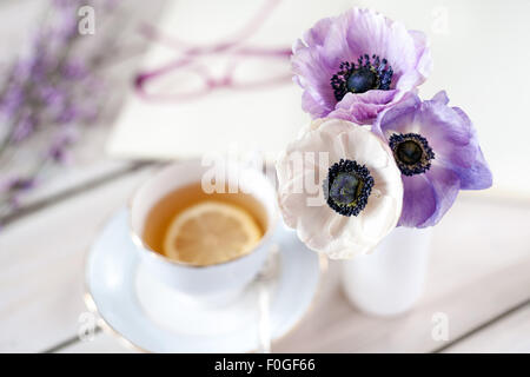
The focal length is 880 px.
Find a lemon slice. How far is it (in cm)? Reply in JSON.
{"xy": [211, 233], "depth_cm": 56.7}
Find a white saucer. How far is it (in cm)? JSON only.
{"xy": [184, 313], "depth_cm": 54.7}
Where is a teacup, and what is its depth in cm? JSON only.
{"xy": [217, 271], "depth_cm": 50.9}
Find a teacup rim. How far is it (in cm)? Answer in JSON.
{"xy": [186, 264], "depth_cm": 50.6}
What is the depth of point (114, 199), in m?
0.630
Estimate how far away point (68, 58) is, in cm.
75.2
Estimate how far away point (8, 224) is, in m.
0.616
